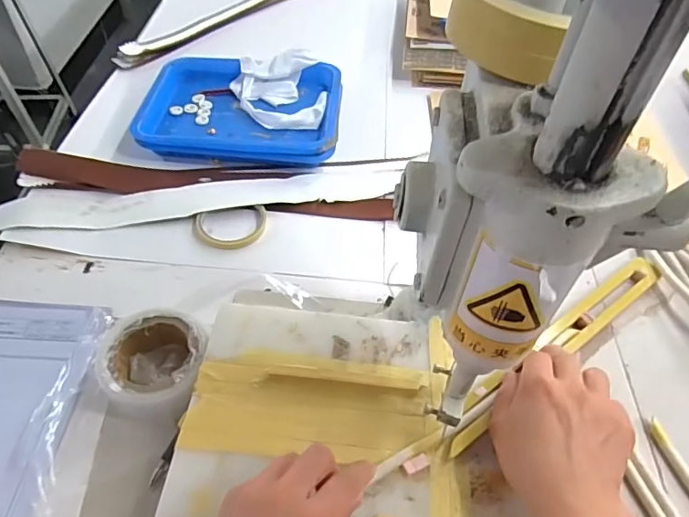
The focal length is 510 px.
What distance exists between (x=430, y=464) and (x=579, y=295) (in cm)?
24.1

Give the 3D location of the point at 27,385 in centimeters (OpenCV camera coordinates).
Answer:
(-30.4, 12.2, 47.5)

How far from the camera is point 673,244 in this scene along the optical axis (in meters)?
0.29

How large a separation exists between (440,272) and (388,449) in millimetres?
192

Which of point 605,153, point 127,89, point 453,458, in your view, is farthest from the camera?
point 127,89

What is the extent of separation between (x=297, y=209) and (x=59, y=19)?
156.4 cm

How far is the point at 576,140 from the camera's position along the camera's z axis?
20.2cm

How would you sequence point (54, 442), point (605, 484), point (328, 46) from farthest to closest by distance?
point (328, 46) → point (54, 442) → point (605, 484)

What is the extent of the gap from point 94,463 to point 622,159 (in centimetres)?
46.6

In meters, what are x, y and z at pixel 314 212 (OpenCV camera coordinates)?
(-0.040, -0.060, 0.658)

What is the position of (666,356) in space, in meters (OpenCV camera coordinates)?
(0.298, 0.091, 0.482)

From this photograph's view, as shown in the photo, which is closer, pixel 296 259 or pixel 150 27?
pixel 296 259

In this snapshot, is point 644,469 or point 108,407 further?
point 108,407

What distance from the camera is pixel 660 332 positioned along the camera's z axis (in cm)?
49.6

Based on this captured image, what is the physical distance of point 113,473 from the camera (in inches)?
17.29

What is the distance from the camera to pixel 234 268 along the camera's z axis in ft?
1.97

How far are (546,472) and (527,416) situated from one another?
38mm

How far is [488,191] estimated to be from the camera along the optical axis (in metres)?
0.22

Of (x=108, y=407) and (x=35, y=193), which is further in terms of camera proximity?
(x=35, y=193)

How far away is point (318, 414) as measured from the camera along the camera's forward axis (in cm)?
42.5

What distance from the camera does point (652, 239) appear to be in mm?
292

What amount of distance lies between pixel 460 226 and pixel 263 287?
36.5cm

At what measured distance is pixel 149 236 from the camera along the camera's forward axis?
61.0 centimetres
